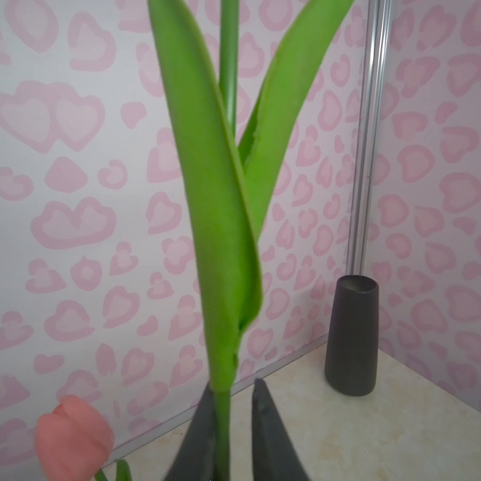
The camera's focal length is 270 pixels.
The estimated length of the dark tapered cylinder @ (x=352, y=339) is 221 millimetres.
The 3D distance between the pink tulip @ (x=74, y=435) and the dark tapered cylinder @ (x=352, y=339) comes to 469 millimetres.
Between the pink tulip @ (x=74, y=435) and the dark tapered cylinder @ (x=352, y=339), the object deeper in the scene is the dark tapered cylinder.
